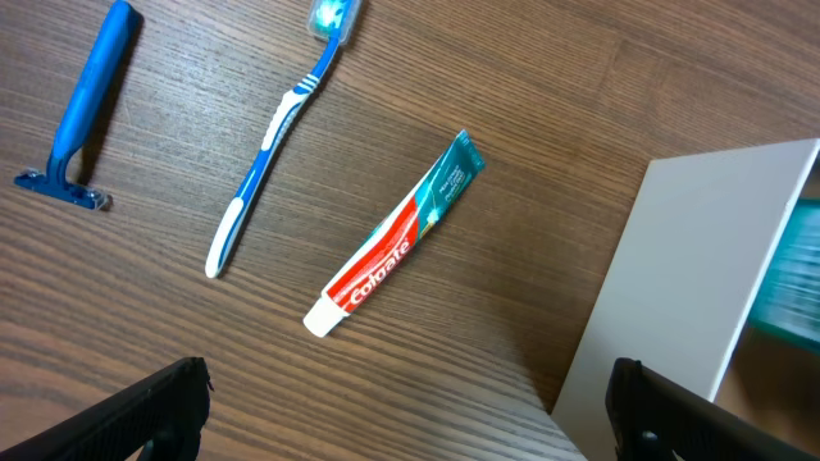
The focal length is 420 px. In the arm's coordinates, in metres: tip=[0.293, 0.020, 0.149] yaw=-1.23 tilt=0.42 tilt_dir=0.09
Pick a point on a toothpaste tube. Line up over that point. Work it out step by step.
Toothpaste tube: at (397, 234)
Where the gripper would land: (381, 279)
Gap right in the image ~ 0.009 m
Gap up in the image ~ 0.025 m
Image right, in the arm's axes = (cos(yaw), sin(yaw)) = (cos(-1.23), sin(-1.23)) = (0.334, -0.942)
Image up, in the arm's axes = (-sin(yaw), cos(yaw)) = (0.942, 0.334)
Move = gap right * image right + gap up * image up = 0.009 * (0.334, -0.942) + 0.025 * (0.942, 0.334) = (0.027, 0.000) m
Goal = tip + move = (0.293, 0.020) + (0.027, 0.000) = (0.320, 0.020) m
Distance to move = sqrt(0.027**2 + 0.000**2) = 0.027 m
Lined up before the move (within 0.02 m)? 0.027 >= 0.02, so no
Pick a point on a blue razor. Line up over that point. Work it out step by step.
Blue razor: at (49, 183)
Where the gripper would land: (381, 279)
Gap right in the image ~ -0.174 m
Gap up in the image ~ 0.051 m
Image right, in the arm's axes = (cos(yaw), sin(yaw)) = (cos(-1.23), sin(-1.23)) = (0.334, -0.942)
Image up, in the arm's axes = (-sin(yaw), cos(yaw)) = (0.942, 0.334)
Move = gap right * image right + gap up * image up = -0.174 * (0.334, -0.942) + 0.051 * (0.942, 0.334) = (-0.010, 0.181) m
Goal = tip + move = (0.293, 0.020) + (-0.010, 0.181) = (0.283, 0.201) m
Distance to move = sqrt((-0.010)**2 + 0.181**2) = 0.181 m
Lined up before the move (within 0.02 m)? 0.181 >= 0.02, so no
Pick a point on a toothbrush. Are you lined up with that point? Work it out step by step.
Toothbrush: at (331, 18)
Where the gripper would land: (381, 279)
Gap right in the image ~ -0.029 m
Gap up in the image ~ 0.145 m
Image right, in the arm's axes = (cos(yaw), sin(yaw)) = (cos(-1.23), sin(-1.23)) = (0.334, -0.942)
Image up, in the arm's axes = (-sin(yaw), cos(yaw)) = (0.942, 0.334)
Move = gap right * image right + gap up * image up = -0.029 * (0.334, -0.942) + 0.145 * (0.942, 0.334) = (0.127, 0.076) m
Goal = tip + move = (0.293, 0.020) + (0.127, 0.076) = (0.420, 0.096) m
Distance to move = sqrt(0.127**2 + 0.076**2) = 0.148 m
Lined up (within 0.02 m)? 0.148 >= 0.02, so no
